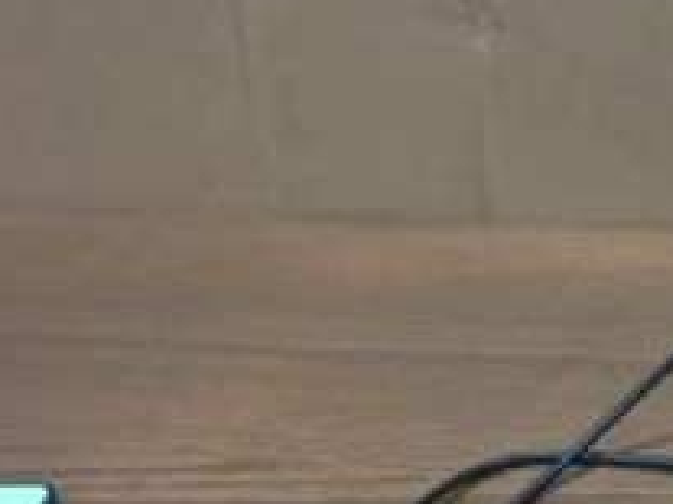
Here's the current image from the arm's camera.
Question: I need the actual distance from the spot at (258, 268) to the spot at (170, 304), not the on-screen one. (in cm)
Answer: around 5.6 centimeters

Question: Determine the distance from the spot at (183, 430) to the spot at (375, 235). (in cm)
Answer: around 21.0 centimeters

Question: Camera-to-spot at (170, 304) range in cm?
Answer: around 60.5 centimeters

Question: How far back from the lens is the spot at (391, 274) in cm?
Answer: around 60.3 centimeters

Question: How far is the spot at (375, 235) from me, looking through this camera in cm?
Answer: around 65.4 centimeters

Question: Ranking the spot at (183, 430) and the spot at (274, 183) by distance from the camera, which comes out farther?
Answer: the spot at (274, 183)

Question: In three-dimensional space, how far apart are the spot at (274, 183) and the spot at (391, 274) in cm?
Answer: around 13.1 centimeters

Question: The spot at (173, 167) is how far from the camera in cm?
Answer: around 72.4 centimeters

